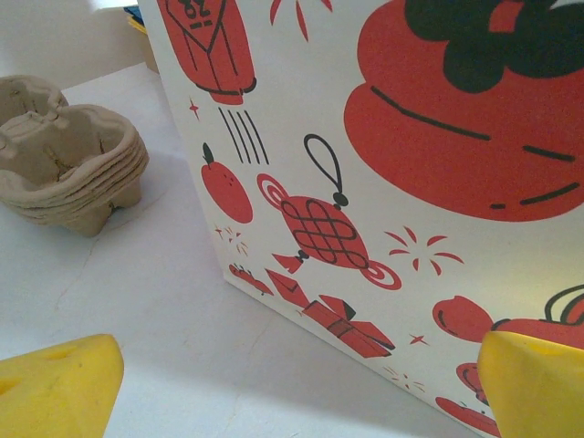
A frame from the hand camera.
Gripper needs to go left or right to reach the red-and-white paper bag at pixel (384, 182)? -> Right, judging by the image.
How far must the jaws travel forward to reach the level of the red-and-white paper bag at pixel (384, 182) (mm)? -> About 33 mm along the axis.
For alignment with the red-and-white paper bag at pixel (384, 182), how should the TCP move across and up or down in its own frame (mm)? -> Shift 26 mm to the right and 35 mm up.
